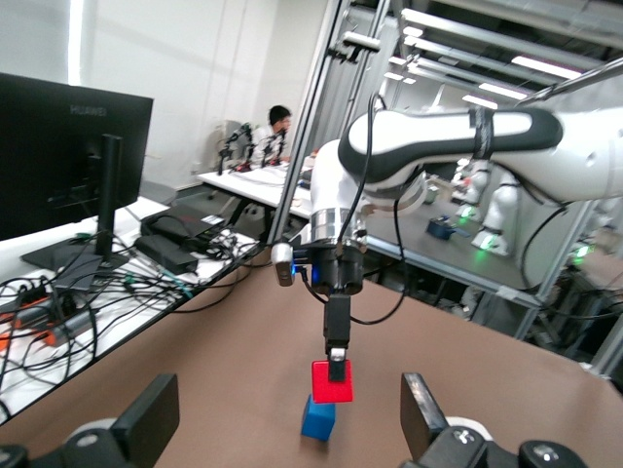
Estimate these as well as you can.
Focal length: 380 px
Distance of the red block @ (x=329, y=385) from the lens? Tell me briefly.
Roughly 53.7 cm.
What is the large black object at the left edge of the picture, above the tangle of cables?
It is a computer monitor.
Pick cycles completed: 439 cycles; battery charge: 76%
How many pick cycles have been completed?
439 pick cycles have been completed.
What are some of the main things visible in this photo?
Robot arms, colored blocks, a monitor, cables, tables, a person
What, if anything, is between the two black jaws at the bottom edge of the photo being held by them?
The jaws at the bottom edge are open and are not holding anything.
